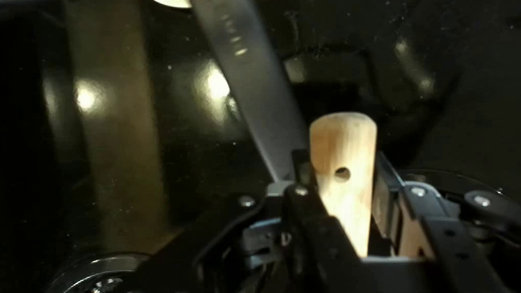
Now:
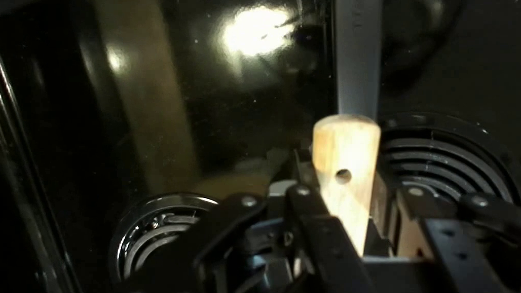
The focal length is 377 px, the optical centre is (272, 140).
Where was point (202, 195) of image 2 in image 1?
hidden
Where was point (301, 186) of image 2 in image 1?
on the gripper
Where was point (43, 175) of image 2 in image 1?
out of view
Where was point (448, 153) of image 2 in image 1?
hidden
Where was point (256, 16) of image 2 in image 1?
hidden
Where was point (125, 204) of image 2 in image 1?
[60, 263]
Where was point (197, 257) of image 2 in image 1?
on the gripper
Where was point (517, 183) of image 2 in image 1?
out of view
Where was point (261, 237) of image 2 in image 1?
on the gripper
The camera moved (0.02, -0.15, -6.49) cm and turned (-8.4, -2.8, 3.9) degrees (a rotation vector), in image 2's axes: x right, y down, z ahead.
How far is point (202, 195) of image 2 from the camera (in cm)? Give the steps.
In image 1: hidden, so can't triangulate
Estimated depth ≈ 39.2 cm
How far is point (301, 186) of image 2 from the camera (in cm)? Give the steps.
In image 1: it moves with the camera, so can't triangulate
Estimated depth ≈ 13.1 cm
